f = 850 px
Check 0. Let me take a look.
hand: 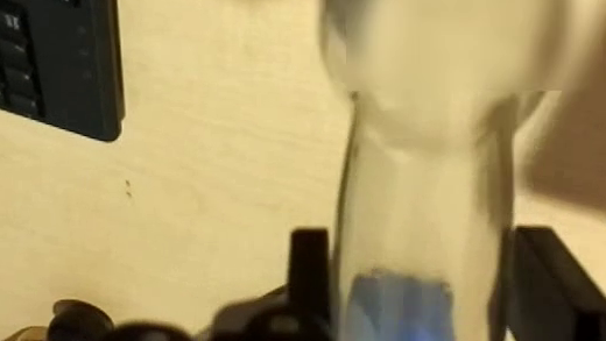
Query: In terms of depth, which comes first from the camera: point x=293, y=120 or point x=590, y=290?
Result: Point x=590, y=290
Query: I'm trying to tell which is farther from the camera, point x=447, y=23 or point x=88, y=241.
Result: Point x=88, y=241
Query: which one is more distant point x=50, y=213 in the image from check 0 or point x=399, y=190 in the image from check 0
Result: Point x=50, y=213 in the image from check 0
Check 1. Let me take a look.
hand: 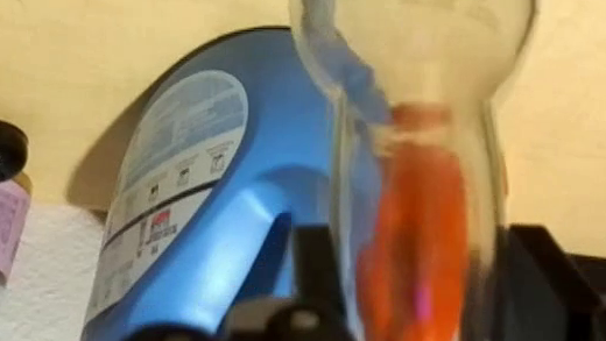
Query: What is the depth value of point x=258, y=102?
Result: About 19.6 inches
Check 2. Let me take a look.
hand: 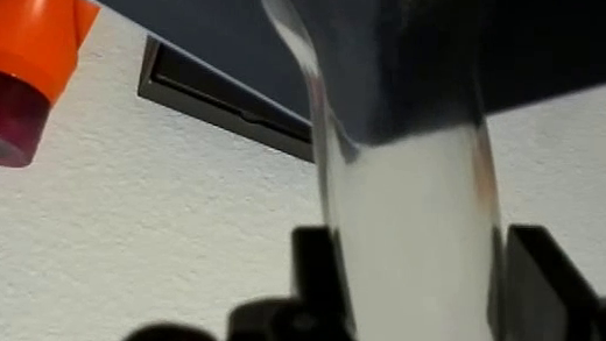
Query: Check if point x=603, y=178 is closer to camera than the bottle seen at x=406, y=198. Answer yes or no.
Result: No
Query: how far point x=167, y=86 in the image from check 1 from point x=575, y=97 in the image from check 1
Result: About 11.0 inches
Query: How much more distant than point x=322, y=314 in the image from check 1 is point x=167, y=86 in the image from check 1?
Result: About 18.2 inches
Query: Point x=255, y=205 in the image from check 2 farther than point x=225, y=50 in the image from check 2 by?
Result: About 23.5 inches
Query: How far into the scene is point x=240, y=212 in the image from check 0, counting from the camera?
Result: About 19.4 inches
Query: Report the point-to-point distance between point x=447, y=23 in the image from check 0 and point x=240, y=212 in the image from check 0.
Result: About 13.0 inches
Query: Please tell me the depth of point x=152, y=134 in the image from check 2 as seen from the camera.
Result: About 31.1 inches
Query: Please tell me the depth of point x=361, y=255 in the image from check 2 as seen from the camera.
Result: About 6.1 inches
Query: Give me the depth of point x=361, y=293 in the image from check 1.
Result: About 6.3 inches
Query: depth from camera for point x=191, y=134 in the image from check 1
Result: About 20.5 inches
